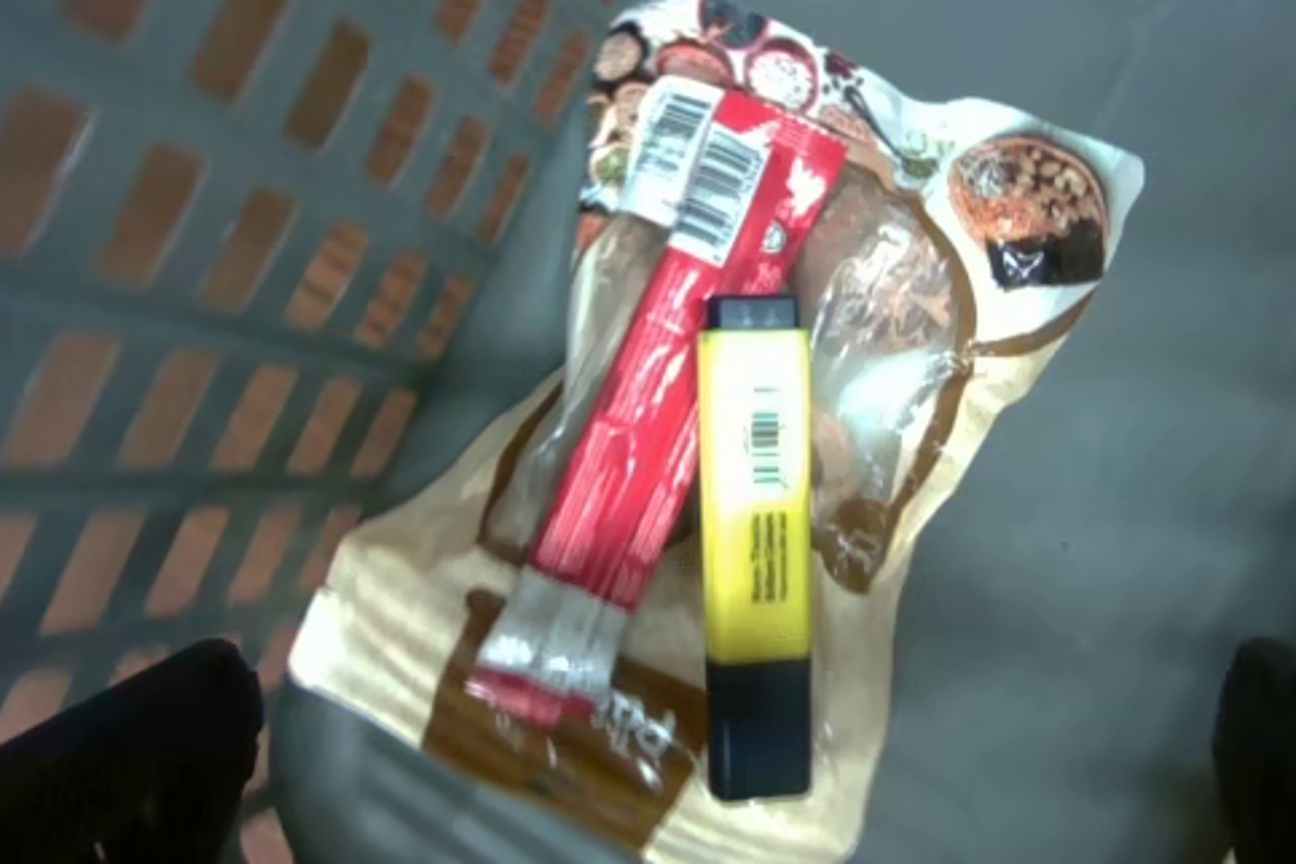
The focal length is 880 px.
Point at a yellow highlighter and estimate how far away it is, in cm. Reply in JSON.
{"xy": [755, 376], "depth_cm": 19.3}
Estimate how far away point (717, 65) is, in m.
0.232
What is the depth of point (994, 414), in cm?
21.9
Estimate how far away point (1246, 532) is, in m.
0.217
